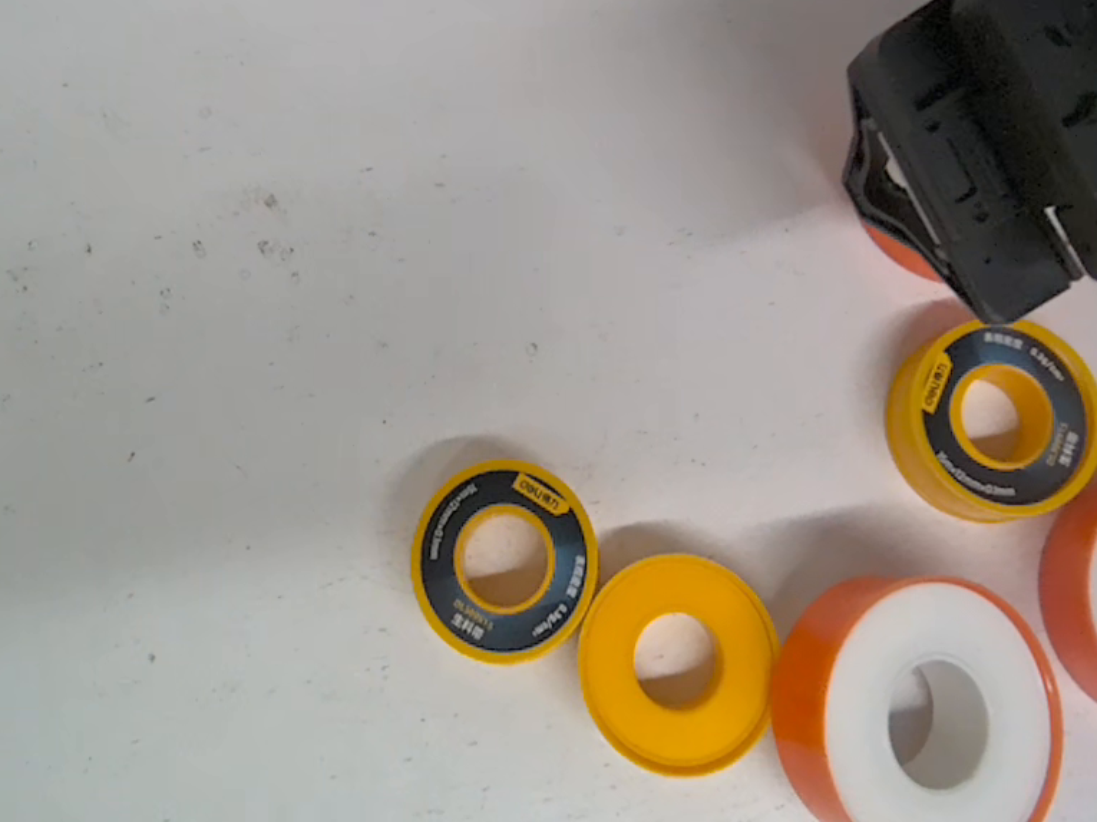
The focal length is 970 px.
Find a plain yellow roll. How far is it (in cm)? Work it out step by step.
Position in the image: (674, 710)
Endpoints: (578, 650), (771, 679)
Size in pixels = sqrt((771 - 578)**2 + (679 - 650)**2) = 195 px
Actual size ~ 5.4 cm
Depth = focal length * actual size / size in pixels = 970 * 5.4 / 195 = 26.9 cm
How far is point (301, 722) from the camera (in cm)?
28.7
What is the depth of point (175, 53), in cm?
32.9
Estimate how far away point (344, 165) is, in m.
0.32
